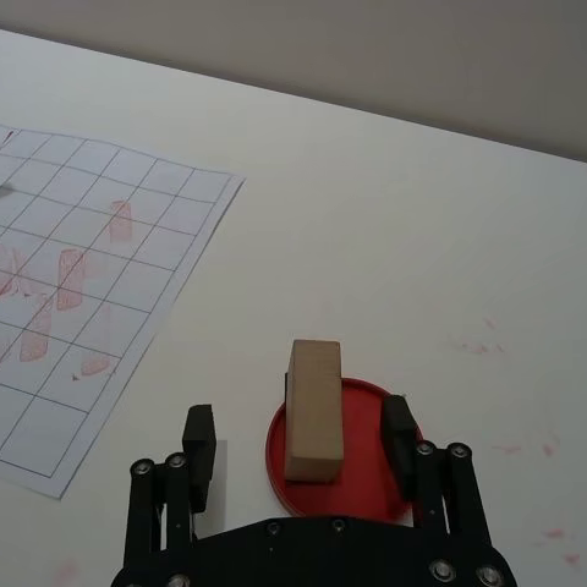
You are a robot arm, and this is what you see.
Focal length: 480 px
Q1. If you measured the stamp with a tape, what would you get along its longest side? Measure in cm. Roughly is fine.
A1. approximately 5 centimeters

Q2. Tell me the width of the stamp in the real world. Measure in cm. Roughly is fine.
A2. approximately 2 centimeters

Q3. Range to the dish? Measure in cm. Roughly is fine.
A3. approximately 20 centimeters

